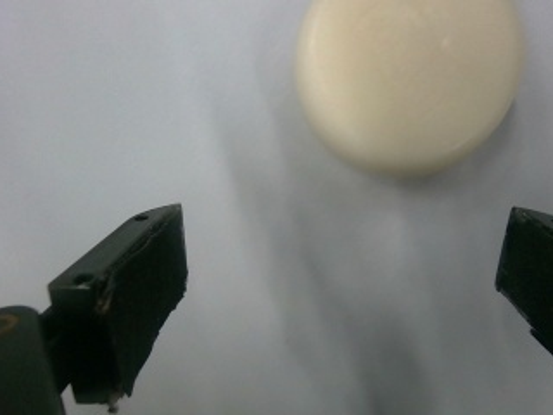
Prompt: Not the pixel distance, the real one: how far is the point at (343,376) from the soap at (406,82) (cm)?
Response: Approx. 11.6 centimeters.

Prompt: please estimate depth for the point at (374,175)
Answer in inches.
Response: Approx. 5.5 inches.

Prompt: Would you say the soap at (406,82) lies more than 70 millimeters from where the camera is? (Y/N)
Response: Y.

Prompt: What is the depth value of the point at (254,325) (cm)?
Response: Approx. 15.2 centimeters.

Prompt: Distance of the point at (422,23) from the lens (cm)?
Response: Approx. 9.5 centimeters.

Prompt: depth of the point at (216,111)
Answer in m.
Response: Approx. 0.141 meters.

